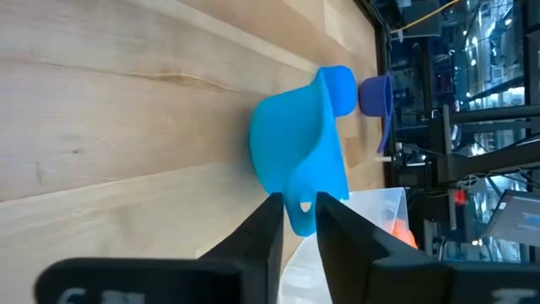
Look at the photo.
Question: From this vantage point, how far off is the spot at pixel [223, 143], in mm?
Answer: 178 mm

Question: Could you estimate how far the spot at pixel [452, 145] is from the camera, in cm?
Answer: 111.7 cm

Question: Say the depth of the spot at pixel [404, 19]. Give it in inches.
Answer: 83.3 in

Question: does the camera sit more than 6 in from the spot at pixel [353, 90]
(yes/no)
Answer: yes

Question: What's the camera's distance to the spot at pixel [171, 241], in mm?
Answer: 140 mm

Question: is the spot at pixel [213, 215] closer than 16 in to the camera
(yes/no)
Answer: yes

